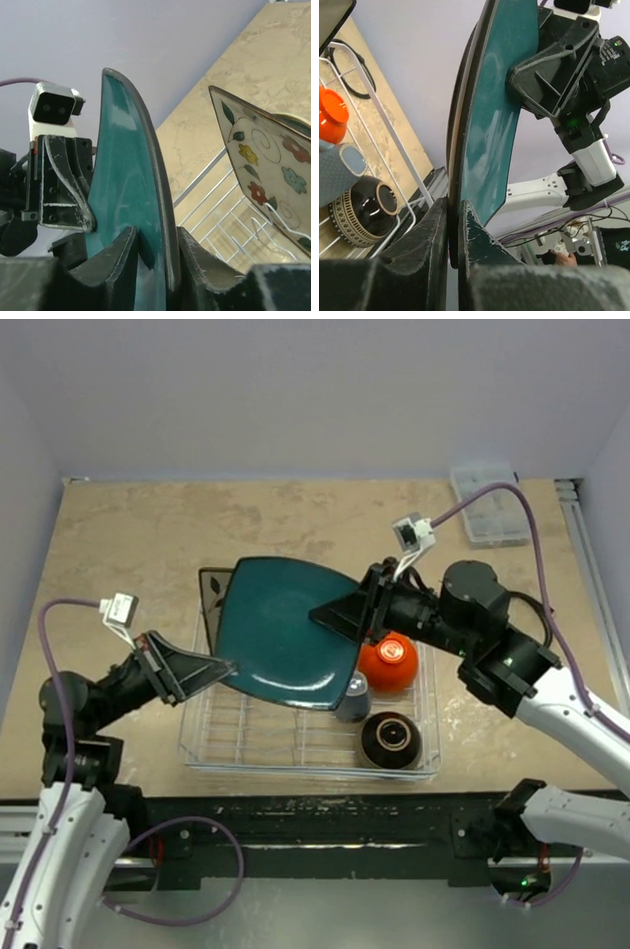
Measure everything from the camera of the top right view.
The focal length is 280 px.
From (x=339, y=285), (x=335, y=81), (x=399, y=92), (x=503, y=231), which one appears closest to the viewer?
(x=339, y=285)

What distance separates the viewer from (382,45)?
0.831m

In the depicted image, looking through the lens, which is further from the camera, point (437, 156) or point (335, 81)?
point (437, 156)

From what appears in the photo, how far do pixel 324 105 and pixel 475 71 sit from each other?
1.071 feet

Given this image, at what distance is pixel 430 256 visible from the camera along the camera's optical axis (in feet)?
0.246

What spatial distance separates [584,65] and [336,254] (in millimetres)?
404

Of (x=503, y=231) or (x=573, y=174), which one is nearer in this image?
(x=573, y=174)

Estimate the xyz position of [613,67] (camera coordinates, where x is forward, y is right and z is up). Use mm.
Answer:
(337, 168, 106)

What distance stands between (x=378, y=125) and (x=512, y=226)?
1.732 feet

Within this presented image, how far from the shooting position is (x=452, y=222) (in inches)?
4.42

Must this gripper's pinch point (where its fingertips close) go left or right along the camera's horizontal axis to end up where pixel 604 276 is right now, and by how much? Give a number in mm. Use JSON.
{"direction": "right", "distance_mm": 25}

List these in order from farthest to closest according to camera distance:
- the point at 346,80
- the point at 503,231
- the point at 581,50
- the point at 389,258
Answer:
the point at 503,231, the point at 346,80, the point at 581,50, the point at 389,258

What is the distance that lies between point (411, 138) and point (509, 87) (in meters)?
0.607

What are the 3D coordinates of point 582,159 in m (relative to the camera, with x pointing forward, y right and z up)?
(0.496, 0.190, -0.007)

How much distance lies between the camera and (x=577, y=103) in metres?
0.383

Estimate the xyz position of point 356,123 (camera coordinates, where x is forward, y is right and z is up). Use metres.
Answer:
(0.577, -0.245, 0.068)

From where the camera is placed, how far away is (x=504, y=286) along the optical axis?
1.23 inches

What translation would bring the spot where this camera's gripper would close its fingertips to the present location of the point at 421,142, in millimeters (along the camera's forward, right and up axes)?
(751, -161, 68)

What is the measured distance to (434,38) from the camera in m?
0.810

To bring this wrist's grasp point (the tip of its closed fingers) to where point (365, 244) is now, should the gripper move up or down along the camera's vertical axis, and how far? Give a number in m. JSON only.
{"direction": "down", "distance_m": 0.104}

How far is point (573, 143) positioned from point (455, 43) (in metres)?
0.545

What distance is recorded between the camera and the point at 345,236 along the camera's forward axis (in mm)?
382

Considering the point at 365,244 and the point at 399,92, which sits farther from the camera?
the point at 399,92

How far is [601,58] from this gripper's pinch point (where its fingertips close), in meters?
0.286

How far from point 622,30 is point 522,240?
657mm

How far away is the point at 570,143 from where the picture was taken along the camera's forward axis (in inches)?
15.92

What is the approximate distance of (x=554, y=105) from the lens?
28.4cm
